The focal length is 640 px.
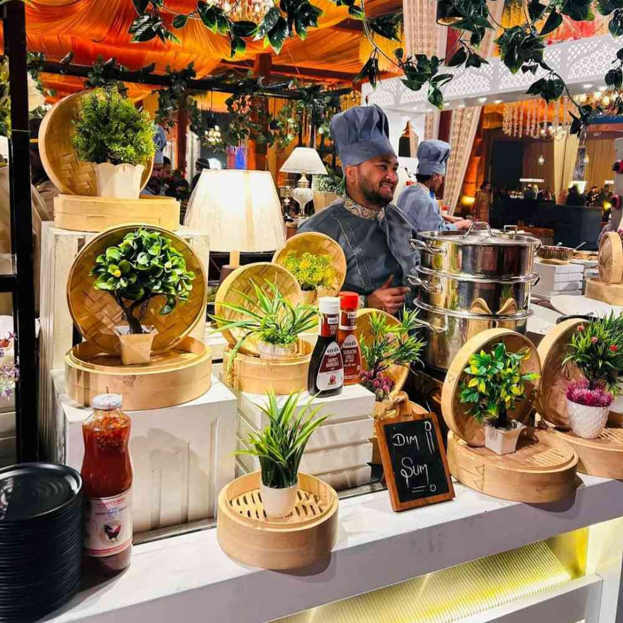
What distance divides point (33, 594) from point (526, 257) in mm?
1458

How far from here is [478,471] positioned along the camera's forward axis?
5.09 feet

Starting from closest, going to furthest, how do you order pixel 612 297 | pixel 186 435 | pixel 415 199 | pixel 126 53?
1. pixel 186 435
2. pixel 612 297
3. pixel 415 199
4. pixel 126 53

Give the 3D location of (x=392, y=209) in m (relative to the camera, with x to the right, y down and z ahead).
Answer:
(0.31, -0.39, 2.46)

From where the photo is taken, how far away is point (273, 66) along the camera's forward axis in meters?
12.7

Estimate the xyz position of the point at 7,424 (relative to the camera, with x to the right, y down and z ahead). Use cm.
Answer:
(-75, 28, 157)

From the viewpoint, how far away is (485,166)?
13602mm

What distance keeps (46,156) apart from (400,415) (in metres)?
1.11

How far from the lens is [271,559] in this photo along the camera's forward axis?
1219 mm

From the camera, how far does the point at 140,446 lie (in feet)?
4.40

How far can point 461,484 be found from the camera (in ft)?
5.23

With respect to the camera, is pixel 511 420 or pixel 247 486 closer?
pixel 247 486

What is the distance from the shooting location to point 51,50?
1131 cm

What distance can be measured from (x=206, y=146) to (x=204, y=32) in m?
1.95

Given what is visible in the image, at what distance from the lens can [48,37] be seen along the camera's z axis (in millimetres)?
10258

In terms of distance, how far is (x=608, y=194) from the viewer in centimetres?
995

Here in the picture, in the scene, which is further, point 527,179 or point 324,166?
point 527,179

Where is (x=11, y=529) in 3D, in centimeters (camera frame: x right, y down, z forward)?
(-46, 33, 98)

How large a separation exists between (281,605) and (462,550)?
1.50ft

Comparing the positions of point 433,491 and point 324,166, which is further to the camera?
point 324,166

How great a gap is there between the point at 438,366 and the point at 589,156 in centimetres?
1362

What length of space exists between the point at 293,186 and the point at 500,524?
10.4 metres

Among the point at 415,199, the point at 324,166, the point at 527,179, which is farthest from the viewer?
the point at 527,179
